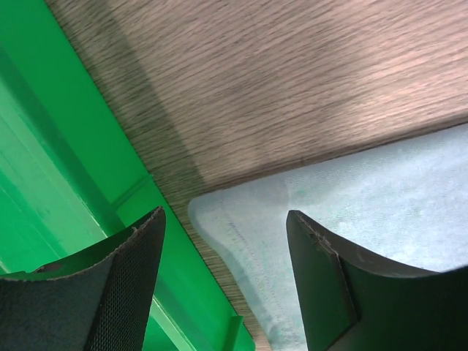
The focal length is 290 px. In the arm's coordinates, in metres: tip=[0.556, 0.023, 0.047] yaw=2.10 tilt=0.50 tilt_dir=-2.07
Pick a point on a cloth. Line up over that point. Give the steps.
Cloth: pixel (393, 197)
Where the gripper would land: (239, 190)
Gap right in the image ≈ 0.082 m
Gap up in the image ≈ 0.008 m, after correcting for the viewing angle (in raw pixels, the point is below the landing spot)
Image right, in the arm's axes = (cos(yaw), sin(yaw)) = (cos(2.10), sin(2.10)) = (-0.505, 0.863)
Image up, in the arm's axes = (-sin(yaw), cos(yaw)) = (-0.863, -0.505)
Move = gap right · image right + gap up · image up = 0.082 · (-0.505, 0.863) + 0.008 · (-0.863, -0.505) = (-0.048, 0.067) m
Target = tip + move = (0.556, 0.023) + (-0.048, 0.067) = (0.508, 0.090) m
Length of the move = √((-0.048)² + 0.067²) = 0.082 m
Lined up already (within 0.02 m)? 0.082 ≥ 0.02, so no
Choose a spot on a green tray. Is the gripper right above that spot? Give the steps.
Green tray: pixel (77, 184)
Where the gripper would land: (239, 190)
Gap right in the image ≈ -0.054 m
Gap up in the image ≈ 0.026 m
Image right, in the arm's axes = (cos(yaw), sin(yaw)) = (cos(2.10), sin(2.10)) = (-0.505, 0.863)
Image up, in the arm's axes = (-sin(yaw), cos(yaw)) = (-0.863, -0.505)
Move = gap right · image right + gap up · image up = -0.054 · (-0.505, 0.863) + 0.026 · (-0.863, -0.505) = (0.005, -0.060) m
Target = tip + move = (0.556, 0.023) + (0.005, -0.060) = (0.561, -0.037) m
Length of the move = √(0.005² + (-0.060)²) = 0.060 m
Lined up (within 0.02 m)? 0.060 ≥ 0.02, so no
